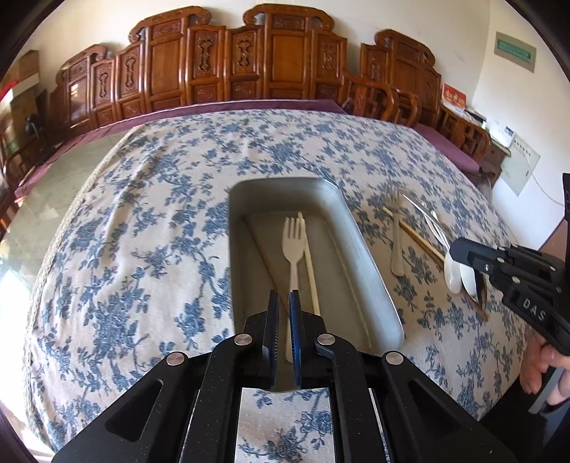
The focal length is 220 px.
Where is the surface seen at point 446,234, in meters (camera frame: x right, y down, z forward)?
(0.261, -0.012, 0.284)

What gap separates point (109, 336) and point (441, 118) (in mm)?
1931

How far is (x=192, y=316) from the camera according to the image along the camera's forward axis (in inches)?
7.37

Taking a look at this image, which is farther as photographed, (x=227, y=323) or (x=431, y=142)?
(x=431, y=142)

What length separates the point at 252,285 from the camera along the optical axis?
0.703 ft

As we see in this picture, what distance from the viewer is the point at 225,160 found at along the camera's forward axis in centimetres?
36.2

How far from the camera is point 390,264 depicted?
24.5cm

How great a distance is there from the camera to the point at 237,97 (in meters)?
1.02

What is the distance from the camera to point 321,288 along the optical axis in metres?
0.22

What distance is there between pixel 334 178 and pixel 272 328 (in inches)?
12.39

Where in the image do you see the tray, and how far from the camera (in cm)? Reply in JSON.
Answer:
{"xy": [360, 249], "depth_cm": 19.9}

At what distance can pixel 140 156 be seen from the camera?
1.221ft

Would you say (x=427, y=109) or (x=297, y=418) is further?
(x=427, y=109)

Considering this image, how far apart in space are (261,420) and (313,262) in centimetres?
16.8

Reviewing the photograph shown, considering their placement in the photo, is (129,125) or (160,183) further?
(129,125)

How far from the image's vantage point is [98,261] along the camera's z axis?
206 millimetres

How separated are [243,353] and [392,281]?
0.699 feet

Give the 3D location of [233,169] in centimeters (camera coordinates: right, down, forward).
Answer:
(-8.5, -12.1, 34.2)
